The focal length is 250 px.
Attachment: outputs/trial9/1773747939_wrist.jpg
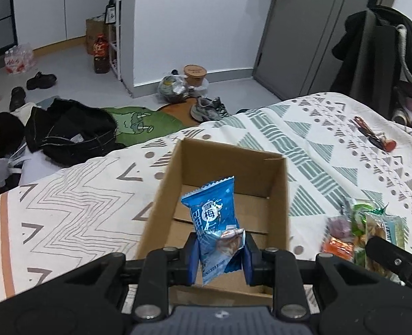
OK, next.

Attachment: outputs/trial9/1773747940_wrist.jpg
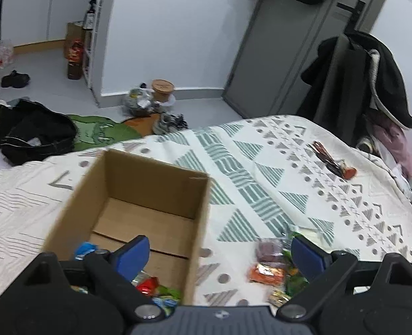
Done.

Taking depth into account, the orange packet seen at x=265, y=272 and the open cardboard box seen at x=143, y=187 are 21 centimetres apart.
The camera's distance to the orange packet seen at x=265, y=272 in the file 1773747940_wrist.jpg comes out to 32 centimetres.
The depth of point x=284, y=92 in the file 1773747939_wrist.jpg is 158 centimetres.
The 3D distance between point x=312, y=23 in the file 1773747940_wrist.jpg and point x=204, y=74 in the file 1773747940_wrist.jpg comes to 78 centimetres.
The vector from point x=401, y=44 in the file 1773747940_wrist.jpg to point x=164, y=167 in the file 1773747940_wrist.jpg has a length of 119 centimetres.
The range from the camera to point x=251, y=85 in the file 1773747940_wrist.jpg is 159 centimetres.
